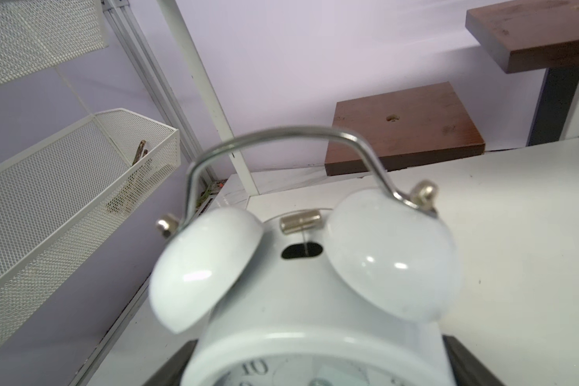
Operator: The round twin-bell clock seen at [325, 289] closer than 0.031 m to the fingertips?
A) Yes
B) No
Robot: B
